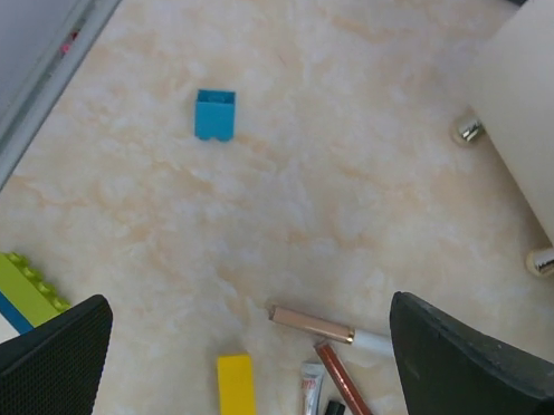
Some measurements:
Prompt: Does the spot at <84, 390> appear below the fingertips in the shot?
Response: yes

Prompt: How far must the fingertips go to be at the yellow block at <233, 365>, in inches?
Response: 8.2

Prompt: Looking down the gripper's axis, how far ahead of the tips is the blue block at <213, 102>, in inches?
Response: 9.7

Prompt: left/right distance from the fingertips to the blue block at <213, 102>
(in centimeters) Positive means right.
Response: -2.9

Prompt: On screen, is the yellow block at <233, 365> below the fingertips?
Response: yes

